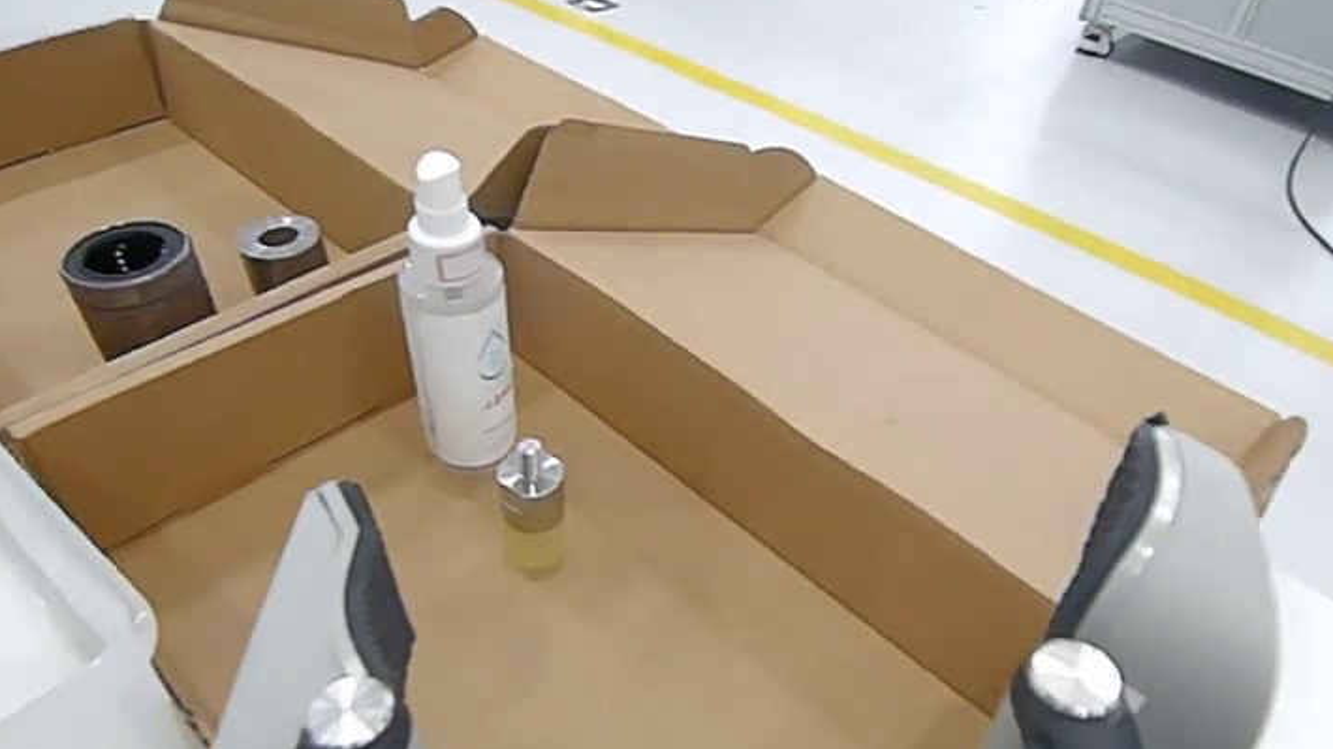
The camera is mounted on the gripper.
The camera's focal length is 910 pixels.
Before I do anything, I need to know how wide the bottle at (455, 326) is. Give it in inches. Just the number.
1.5
